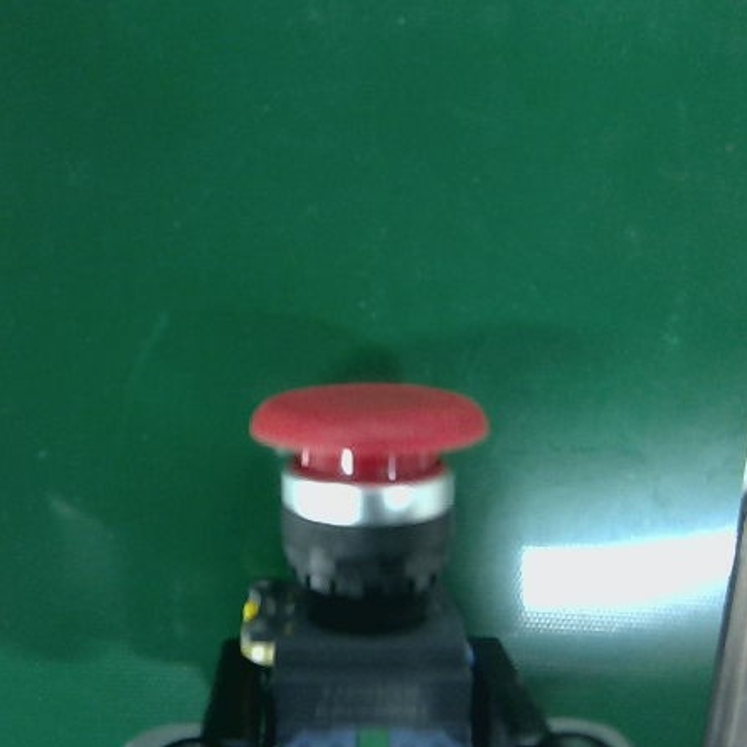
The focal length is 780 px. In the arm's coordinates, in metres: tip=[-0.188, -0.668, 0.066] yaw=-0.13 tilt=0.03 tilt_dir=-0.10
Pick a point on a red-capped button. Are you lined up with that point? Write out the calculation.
Red-capped button: pixel (364, 433)
Spot straight below the gripper: (359, 686)
Offset right in the picture ≈ 0.000 m
Offset up in the picture ≈ 0.056 m
Picture right, in the arm's axes = (cos(yaw), sin(yaw)) = (cos(-0.13), sin(-0.13)) = (0.992, -0.130)
Picture up, in the arm's axes = (-sin(yaw), cos(yaw)) = (0.130, 0.992)
Move = offset right × picture right + offset up × picture up = 0.000 × (0.992, -0.130) + 0.056 × (0.130, 0.992) = (0.007, 0.056) m
Target = tip + move = (-0.188, -0.668) + (0.007, 0.056) = (-0.181, -0.612) m
Distance to move = √(0.007² + 0.056²) = 0.056 m
Lined up (within 0.02 m)? 0.056 ≥ 0.02, so no
